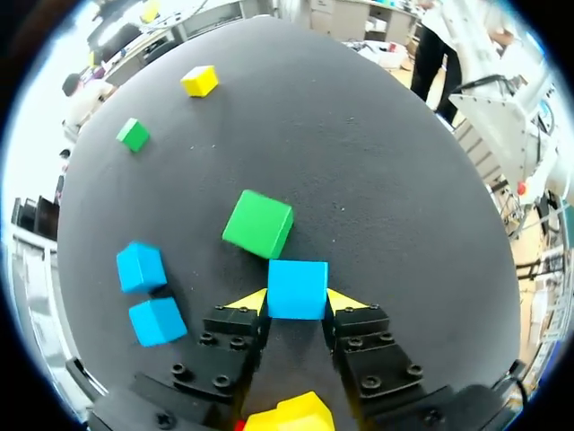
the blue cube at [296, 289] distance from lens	8.9 centimeters
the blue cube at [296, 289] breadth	3.0 centimeters
